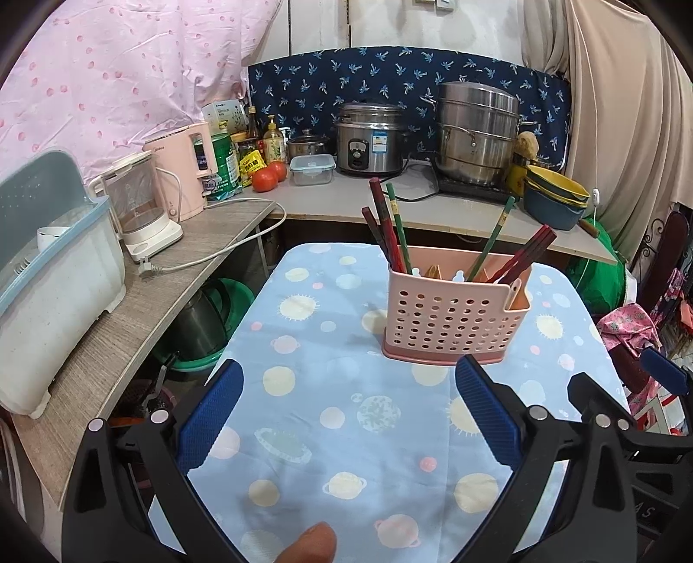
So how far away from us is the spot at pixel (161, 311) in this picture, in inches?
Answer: 13.5 inches
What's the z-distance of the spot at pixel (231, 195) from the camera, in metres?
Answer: 0.776 metres
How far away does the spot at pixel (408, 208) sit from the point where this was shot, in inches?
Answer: 26.5 inches
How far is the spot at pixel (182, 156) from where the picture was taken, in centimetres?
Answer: 53.0 centimetres
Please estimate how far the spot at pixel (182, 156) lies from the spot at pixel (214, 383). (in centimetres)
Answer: 67.8 centimetres
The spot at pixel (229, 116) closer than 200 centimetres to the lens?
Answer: yes
